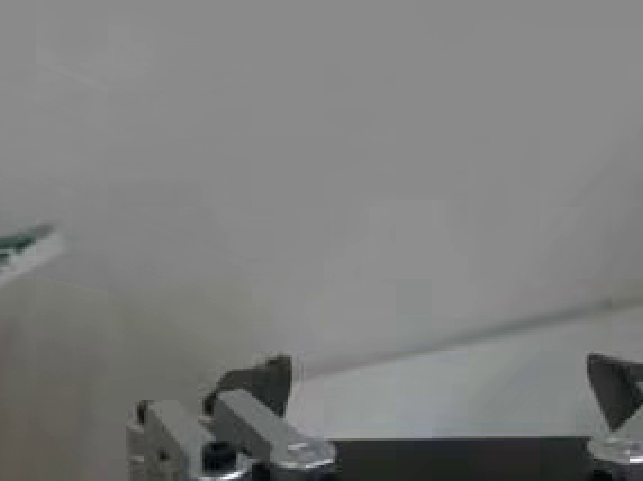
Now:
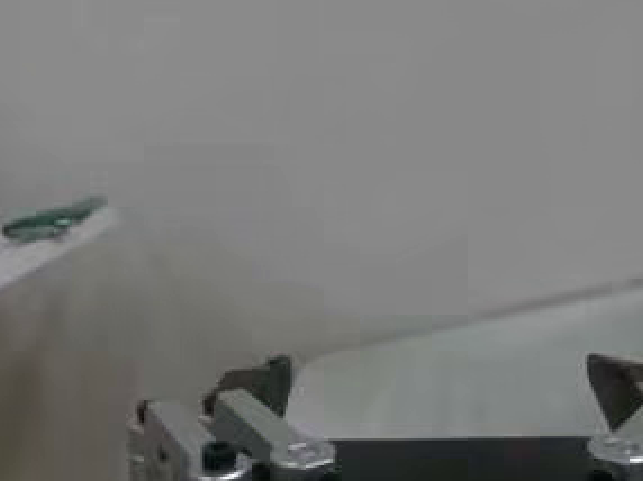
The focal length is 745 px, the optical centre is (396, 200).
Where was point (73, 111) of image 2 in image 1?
[22, 135]
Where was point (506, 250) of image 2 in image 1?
[473, 275]
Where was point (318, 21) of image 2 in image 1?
[275, 41]
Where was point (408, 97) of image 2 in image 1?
[369, 119]
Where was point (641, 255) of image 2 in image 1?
[611, 278]
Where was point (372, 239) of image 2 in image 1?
[334, 265]
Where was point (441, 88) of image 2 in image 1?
[403, 110]
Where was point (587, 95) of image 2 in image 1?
[552, 115]
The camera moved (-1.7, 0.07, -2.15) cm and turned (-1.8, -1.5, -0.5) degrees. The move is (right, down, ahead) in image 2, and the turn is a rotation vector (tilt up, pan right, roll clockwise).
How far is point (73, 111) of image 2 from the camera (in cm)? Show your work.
Match in image 1: (22, 135)
Lens distortion: small
Without the rotation = (22, 135) rotated by (1.8, 1.5, 0.5) degrees = (46, 109)
Disparity in x = 46 - 73 = -27 px
Pixels from centre = 46 - 396 = -350 px
Depth = (focal length × move right - pixels from centre × move ahead) / disparity = (745 × (-1.7) - (-350) × (-2.15)) / (-27) = (-1266.5 - 752.5) / (-27) = -2019 / (-27) = 74.8 cm
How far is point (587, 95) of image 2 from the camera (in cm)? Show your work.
Match in image 1: (552, 115)
Lens distortion: small
Without the rotation = (552, 115) rotated by (1.8, 1.5, 0.5) degrees = (574, 92)
Disparity in x = 574 - 587 = -13 px
Pixels from centre = 574 - 396 = 178 px
Depth = (focal length × move right - pixels from centre × move ahead) / disparity = (745 × (-1.7) - 178 × (-2.15)) / (-13) = (-1266.5 - (-382.7)) / (-13) = -883.8 / (-13) = 68.0 cm
